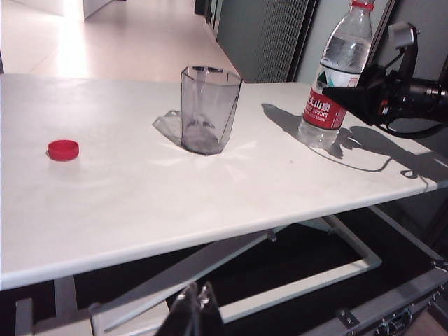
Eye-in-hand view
sideways and up-down end effector shift to the bottle ... 17.0 cm right and 0.4 cm up.
depth to the bottle ... 45.4 cm.
